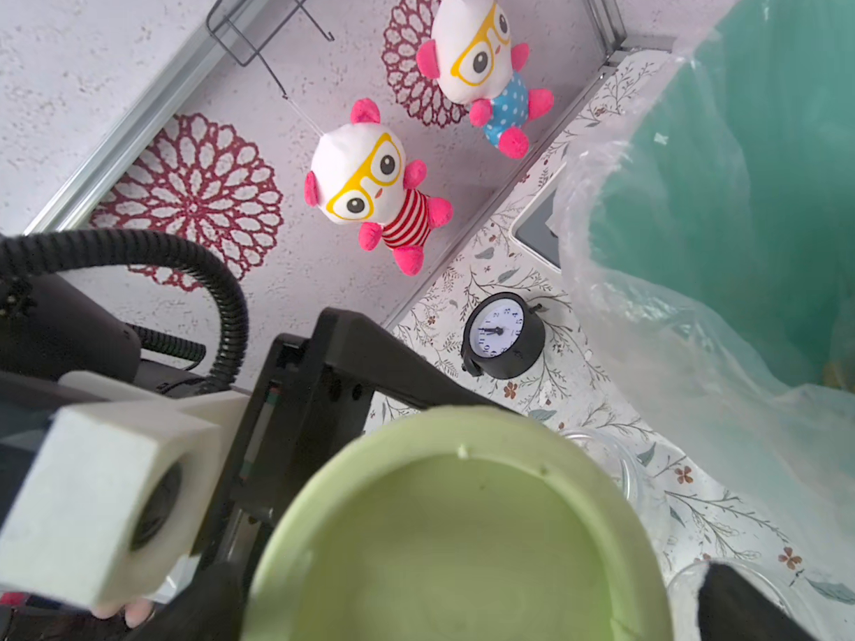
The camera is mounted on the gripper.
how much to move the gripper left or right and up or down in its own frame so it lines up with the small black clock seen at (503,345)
3.1 centimeters to the right, then 15.9 centimeters down
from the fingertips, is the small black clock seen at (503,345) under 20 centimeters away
nope
